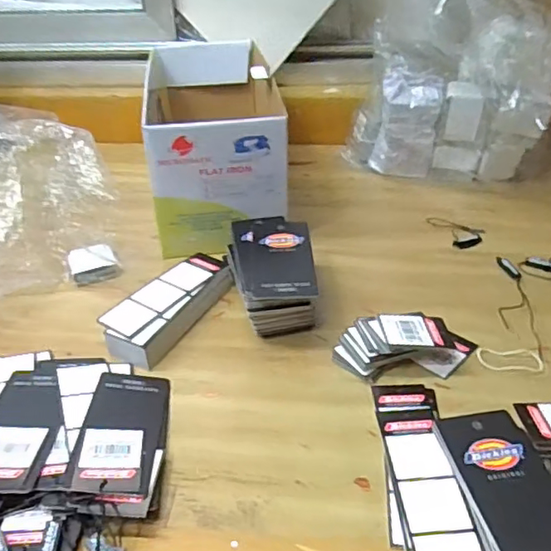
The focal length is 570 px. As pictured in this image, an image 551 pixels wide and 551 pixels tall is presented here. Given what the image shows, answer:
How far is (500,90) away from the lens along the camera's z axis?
0.571m

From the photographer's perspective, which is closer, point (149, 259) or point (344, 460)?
point (344, 460)

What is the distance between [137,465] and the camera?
0.340 m

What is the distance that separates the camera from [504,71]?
1.843ft

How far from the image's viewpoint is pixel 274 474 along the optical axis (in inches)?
13.91

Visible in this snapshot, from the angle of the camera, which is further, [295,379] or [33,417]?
[295,379]

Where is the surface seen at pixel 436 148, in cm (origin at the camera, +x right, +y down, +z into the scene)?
(18.5, -14.6, 65.1)

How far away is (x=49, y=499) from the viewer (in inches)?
12.77

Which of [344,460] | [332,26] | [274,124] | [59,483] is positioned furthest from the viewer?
[332,26]

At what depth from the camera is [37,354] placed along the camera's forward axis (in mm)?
438

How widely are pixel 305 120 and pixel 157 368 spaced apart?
0.456 metres

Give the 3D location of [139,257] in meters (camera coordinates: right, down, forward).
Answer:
(-0.135, -0.018, 0.564)

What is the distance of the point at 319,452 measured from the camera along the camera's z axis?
14.39 inches

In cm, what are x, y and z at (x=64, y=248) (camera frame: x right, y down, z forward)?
(-20.3, -2.6, 54.4)

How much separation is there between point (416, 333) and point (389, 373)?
0.035 meters

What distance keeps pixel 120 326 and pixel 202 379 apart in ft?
0.248

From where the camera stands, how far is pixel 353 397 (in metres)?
0.398

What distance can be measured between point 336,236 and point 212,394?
0.241 m

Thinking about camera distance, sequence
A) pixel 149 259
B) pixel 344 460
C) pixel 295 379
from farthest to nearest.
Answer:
pixel 149 259
pixel 295 379
pixel 344 460

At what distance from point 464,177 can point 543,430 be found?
0.373 metres

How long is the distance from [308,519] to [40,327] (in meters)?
0.284

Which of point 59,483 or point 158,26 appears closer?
point 59,483

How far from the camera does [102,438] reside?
35.4 centimetres
